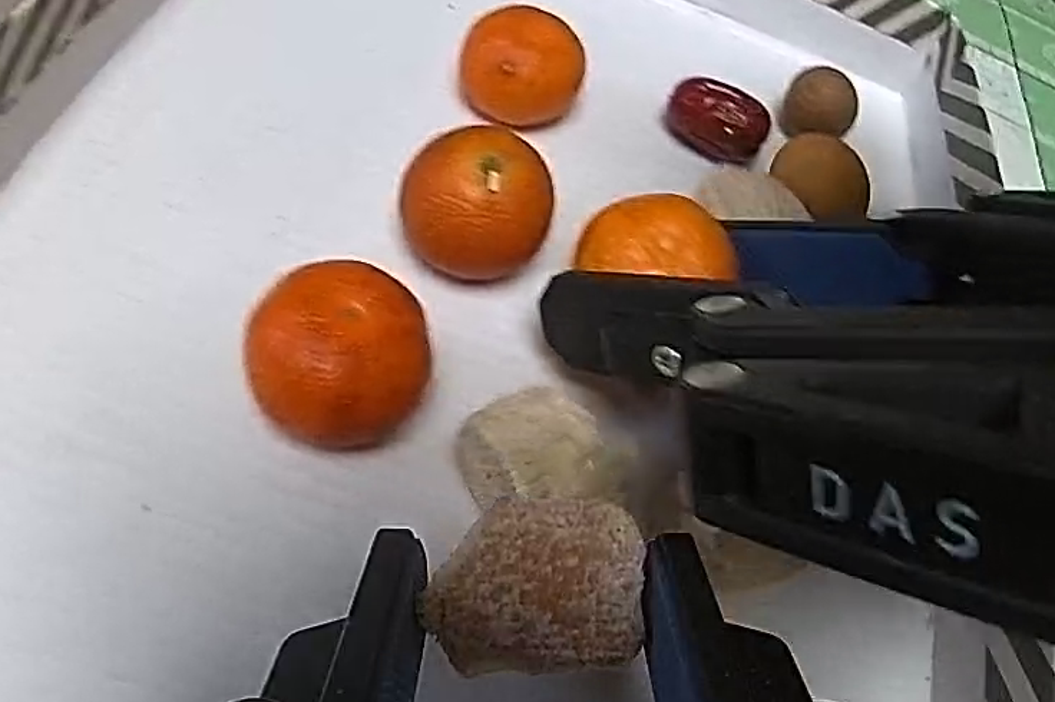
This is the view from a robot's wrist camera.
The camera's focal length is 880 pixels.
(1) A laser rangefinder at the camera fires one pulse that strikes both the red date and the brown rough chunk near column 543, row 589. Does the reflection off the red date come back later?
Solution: yes
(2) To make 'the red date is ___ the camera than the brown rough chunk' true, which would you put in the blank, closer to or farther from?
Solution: farther from
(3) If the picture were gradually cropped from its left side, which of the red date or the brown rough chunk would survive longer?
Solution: the red date
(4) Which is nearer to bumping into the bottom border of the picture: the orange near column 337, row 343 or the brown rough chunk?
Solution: the brown rough chunk
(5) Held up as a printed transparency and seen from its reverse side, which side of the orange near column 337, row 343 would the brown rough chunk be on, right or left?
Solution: left
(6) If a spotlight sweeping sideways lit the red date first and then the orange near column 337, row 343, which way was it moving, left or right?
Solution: left
